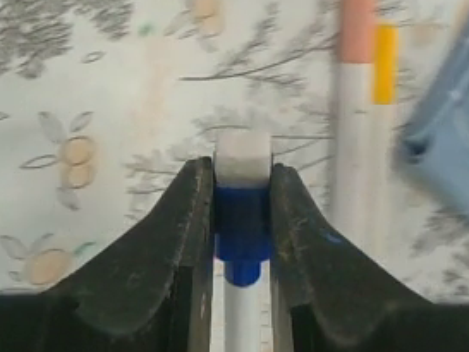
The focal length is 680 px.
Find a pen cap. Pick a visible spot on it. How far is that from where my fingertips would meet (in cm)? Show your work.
Where the fingertips would meet: at (241, 178), depth ≈ 14.9 cm
Pen cap: at (385, 31), depth ≈ 25.7 cm
Ahead = object depth − fingertip depth = 25.7 − 14.9 = 10.8 cm
Right of the fingertips ≈ 5.4 cm
Down from the fingertips ≈ -4.3 cm
Straight-line distance = √(ahead² + right² + down²) = √(10.8² + 5.4² + (-4.3)²) = 12.8 cm
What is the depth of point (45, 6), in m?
0.185
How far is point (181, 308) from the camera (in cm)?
7.6
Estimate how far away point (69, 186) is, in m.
0.202
